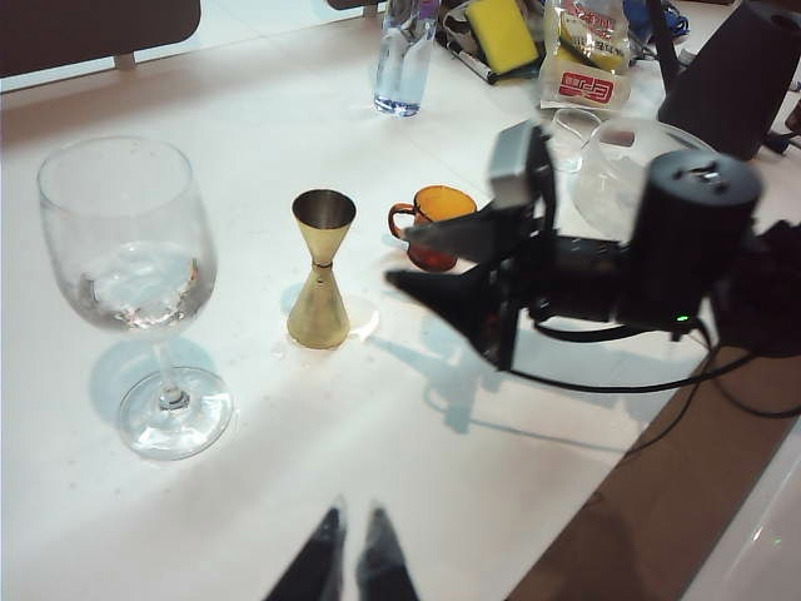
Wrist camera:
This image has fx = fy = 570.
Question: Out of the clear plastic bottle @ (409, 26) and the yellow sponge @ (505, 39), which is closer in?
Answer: clear plastic bottle

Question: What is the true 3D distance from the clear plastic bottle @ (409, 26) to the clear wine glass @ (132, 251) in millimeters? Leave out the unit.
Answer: 484

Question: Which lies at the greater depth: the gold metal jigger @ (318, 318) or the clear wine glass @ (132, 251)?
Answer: gold metal jigger

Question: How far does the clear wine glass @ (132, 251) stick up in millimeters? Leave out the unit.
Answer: 192

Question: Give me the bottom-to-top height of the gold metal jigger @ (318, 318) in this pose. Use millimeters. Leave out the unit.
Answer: 113

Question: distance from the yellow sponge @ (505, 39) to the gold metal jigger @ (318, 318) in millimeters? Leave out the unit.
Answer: 563

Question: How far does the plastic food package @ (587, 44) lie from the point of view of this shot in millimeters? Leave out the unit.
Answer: 757

